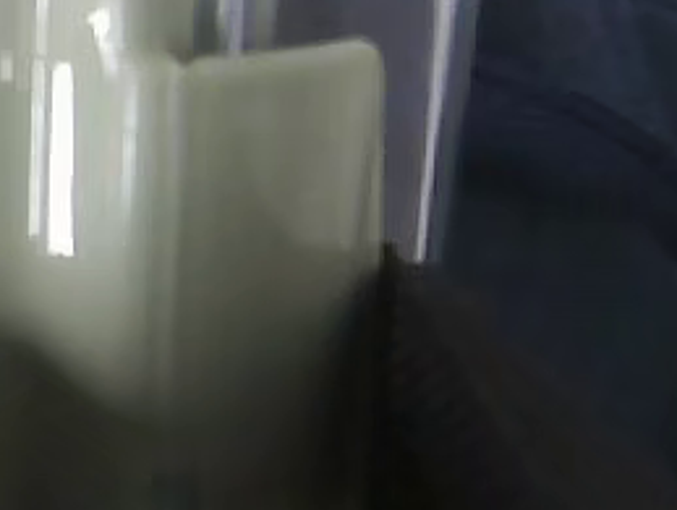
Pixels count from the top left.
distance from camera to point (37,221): 9.1 cm.
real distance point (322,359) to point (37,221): 2.5 cm.
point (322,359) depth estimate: 10.2 cm.
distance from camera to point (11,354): 9.6 cm.
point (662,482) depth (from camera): 8.8 cm.
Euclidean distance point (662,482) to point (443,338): 2.1 cm.
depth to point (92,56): 8.5 cm.
